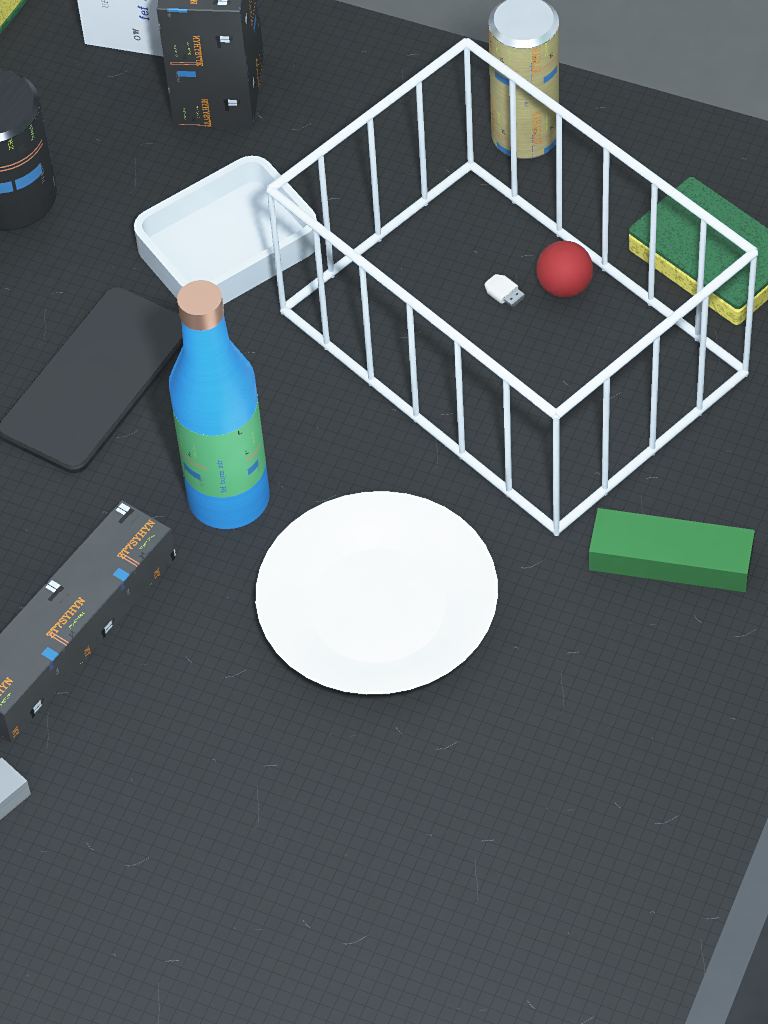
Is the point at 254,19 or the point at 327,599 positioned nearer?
the point at 327,599

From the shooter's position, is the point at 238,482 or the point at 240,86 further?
the point at 240,86

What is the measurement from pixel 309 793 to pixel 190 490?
0.251 m

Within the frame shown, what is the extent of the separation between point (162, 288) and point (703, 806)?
1.976 feet

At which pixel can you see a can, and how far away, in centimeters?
(535, 62), 245.3 centimeters

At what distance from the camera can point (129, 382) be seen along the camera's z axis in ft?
7.972

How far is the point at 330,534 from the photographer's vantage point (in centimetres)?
233.8

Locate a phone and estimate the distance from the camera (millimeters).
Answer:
(94, 380), 2432 millimeters

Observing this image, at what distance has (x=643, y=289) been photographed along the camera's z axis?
245.9 cm

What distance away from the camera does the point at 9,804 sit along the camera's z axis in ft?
7.309

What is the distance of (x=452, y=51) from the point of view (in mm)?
2418

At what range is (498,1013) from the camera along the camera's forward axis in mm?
2132

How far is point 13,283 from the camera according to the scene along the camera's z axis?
2.499 meters

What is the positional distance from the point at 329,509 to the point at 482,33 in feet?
3.991

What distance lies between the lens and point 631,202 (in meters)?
2.517

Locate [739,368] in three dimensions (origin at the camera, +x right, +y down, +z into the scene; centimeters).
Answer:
(26.3, -10.6, 241.4)

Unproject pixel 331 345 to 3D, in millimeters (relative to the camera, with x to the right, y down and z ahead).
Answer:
(-39, -125, 2442)

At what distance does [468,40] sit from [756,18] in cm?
107.6
